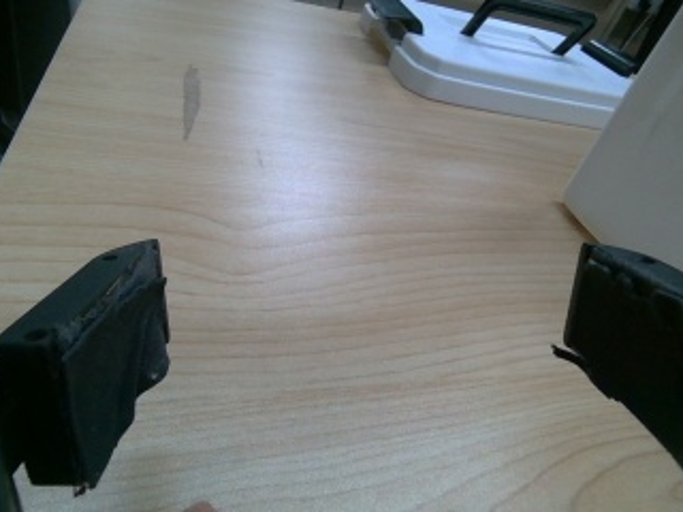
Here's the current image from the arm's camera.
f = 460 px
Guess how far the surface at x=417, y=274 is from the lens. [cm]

21.2 centimeters

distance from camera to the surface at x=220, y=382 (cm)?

14.7 centimeters

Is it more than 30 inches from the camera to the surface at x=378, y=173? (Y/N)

N

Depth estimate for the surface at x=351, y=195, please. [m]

0.246 meters

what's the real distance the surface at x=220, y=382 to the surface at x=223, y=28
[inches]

13.5 inches

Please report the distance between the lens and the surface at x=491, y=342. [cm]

19.2 centimeters

